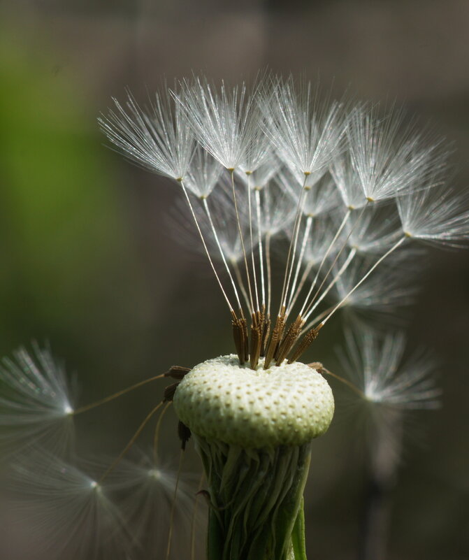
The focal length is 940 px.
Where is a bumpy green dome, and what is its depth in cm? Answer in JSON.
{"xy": [254, 403], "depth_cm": 5.9}
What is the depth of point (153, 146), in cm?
7.1
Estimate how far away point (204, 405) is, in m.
0.060
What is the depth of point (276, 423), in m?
0.059
